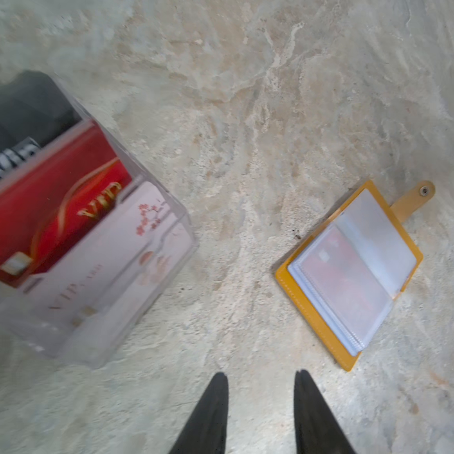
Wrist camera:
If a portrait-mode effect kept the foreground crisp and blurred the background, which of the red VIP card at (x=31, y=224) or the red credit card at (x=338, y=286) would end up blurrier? the red credit card
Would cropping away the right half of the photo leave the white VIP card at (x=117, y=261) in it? yes
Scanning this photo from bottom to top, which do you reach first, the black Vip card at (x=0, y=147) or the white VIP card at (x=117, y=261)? the white VIP card
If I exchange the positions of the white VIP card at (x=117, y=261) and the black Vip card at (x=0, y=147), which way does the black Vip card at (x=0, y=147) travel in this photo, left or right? right
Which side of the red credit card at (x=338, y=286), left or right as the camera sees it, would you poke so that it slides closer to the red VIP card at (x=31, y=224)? right
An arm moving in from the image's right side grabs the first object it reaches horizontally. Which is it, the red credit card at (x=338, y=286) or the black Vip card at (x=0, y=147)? the red credit card
